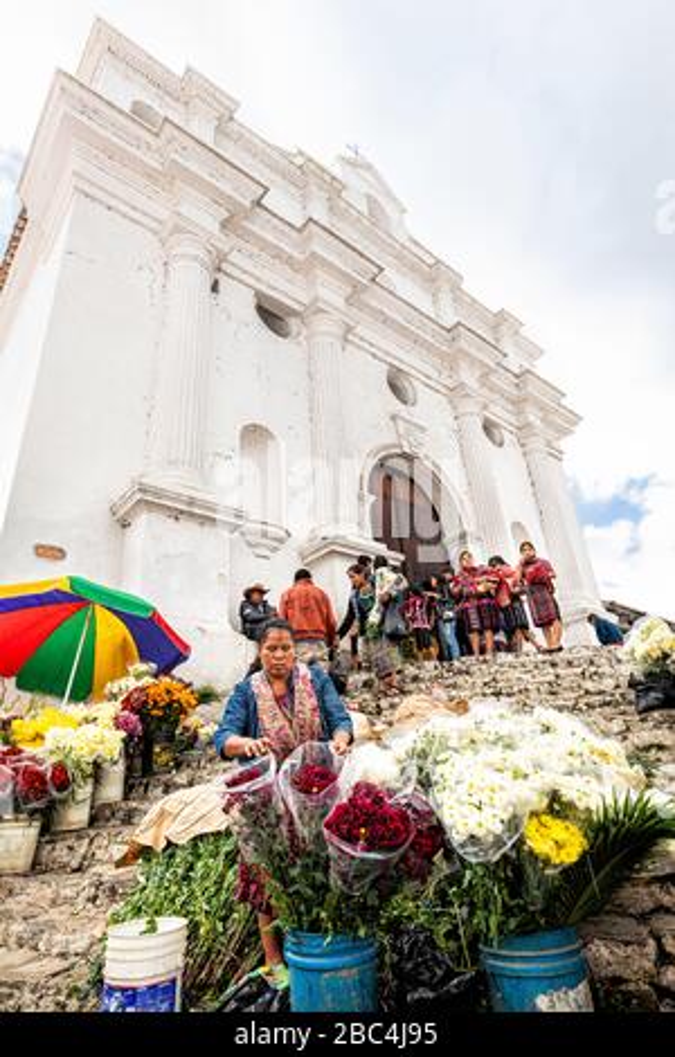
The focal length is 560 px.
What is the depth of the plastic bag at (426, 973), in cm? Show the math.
Endpoints: (380, 980), (482, 979)
Real size ≈ 33.6 cm
Size in the image = √((482 − 380)² + (980 − 979)²) = 102 px
Distance from the camera = focal length × real size / size in the image = 560 × 33.6 / 102 = 184.5 cm
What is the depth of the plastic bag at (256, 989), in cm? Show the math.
Endpoints: (216, 1002), (289, 1002)
Real size ≈ 25.3 cm
Size in the image = 289 − 216 = 73 px
Distance from the camera = focal length × real size / size in the image = 560 × 25.3 / 73 = 194.1 cm
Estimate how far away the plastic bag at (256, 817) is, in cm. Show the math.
Endpoints: (243, 764), (258, 864)
Real size ≈ 35.6 cm
Size in the image = √((258 − 243)² + (864 − 764)²) = 101 px
Distance from the camera = focal length × real size / size in the image = 560 × 35.6 / 101 = 197.4 cm
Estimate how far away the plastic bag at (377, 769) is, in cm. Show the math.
Endpoints: (340, 771), (416, 771)
Real size ≈ 27.0 cm
Size in the image = 416 − 340 = 76 px
Distance from the camera = focal length × real size / size in the image = 560 × 27.0 / 76 = 198.9 cm
